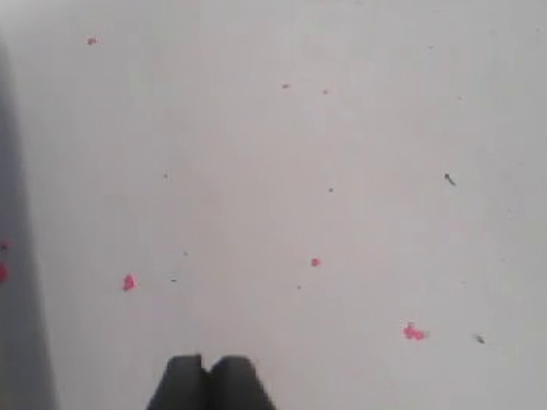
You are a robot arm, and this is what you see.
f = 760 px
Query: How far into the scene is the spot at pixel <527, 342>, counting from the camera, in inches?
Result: 13.1in
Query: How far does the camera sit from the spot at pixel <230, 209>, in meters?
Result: 0.396m
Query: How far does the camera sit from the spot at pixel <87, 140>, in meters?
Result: 0.440m
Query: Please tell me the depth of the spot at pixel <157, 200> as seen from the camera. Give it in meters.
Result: 0.410m
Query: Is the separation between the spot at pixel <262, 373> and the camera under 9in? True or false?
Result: False
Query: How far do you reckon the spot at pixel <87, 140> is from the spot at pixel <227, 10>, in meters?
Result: 0.112m
